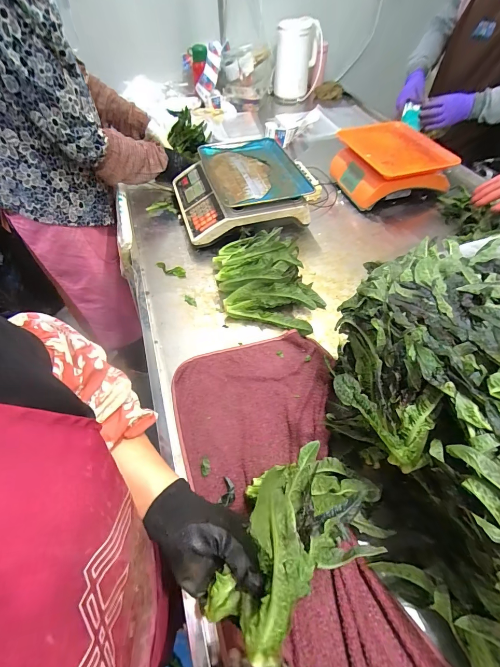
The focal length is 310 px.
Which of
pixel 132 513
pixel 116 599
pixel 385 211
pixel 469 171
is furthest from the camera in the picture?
pixel 469 171

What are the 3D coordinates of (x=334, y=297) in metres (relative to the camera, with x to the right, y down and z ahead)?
(0.190, -0.081, 0.695)

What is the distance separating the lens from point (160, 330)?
2.105 ft

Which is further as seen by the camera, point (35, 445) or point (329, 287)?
point (329, 287)

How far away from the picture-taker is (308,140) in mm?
1154

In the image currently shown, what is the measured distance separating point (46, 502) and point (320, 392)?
43.5 cm

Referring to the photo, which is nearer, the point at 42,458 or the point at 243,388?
the point at 42,458

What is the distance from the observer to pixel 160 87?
131.6 cm

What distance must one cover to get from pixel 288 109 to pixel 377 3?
0.577 meters

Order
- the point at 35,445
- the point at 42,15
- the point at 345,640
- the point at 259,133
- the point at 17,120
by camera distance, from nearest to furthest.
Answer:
the point at 35,445 < the point at 345,640 < the point at 42,15 < the point at 17,120 < the point at 259,133

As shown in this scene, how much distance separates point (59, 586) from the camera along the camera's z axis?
7.31 inches

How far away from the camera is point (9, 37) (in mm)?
536

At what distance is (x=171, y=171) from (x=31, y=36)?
405 millimetres

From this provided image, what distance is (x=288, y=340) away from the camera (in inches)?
24.29

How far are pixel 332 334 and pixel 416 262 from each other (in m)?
0.239

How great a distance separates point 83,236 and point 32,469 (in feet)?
2.721

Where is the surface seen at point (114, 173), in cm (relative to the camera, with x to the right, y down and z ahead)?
(-34.9, -41.2, 79.4)

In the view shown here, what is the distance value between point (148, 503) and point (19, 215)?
810mm

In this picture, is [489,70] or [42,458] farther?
[489,70]

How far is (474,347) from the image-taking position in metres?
0.325

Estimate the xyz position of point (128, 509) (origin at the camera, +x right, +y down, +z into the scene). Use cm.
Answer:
(-10.5, 15.1, 26.6)

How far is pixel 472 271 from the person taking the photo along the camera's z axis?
38.1 cm

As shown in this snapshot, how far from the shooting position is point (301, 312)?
2.210ft
